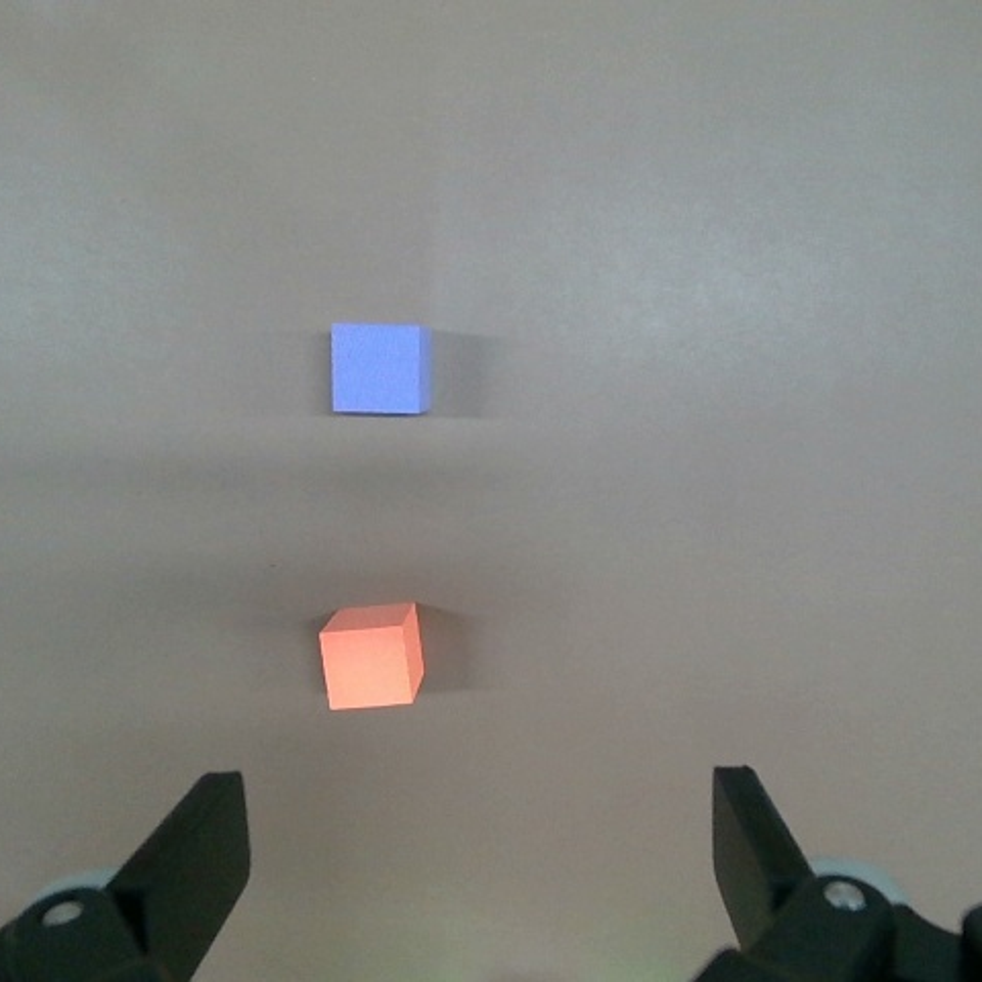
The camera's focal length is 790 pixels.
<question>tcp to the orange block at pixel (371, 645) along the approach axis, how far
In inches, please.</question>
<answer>16.0 in</answer>
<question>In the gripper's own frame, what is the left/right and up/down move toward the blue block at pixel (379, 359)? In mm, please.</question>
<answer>left: 90 mm and up: 107 mm</answer>
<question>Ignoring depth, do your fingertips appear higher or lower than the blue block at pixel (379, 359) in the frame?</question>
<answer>lower</answer>
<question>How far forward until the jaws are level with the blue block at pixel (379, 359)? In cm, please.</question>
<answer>39.1 cm</answer>
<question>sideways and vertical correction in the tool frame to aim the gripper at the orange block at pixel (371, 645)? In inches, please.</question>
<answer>left: 4.1 in and down: 3.9 in</answer>
